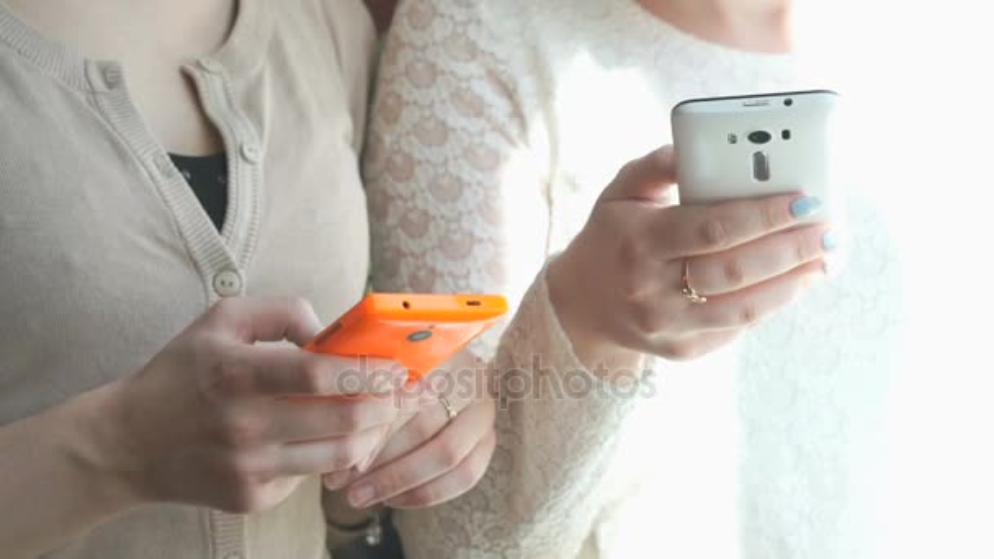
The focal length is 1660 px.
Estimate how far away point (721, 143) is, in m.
0.76
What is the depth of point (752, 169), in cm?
76.7
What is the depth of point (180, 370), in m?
0.76
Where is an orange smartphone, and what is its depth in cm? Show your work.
Pixel: (411, 327)
Edge pixels: (304, 345), (505, 313)
Size in pixels = sqrt((505 - 304)**2 + (345 - 313)**2) = 204 px
True size ~ 8.9 cm
Depth = focal length * true size / size in pixels = 1660 * 8.9 / 204 = 72.4 cm
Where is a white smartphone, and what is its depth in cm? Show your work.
Pixel: (756, 146)
Edge pixels: (676, 151), (834, 141)
Size in pixels = sqrt((834 - 676)**2 + (151 - 141)**2) = 158 px
True size ~ 7.3 cm
Depth = focal length * true size / size in pixels = 1660 * 7.3 / 158 = 76.7 cm
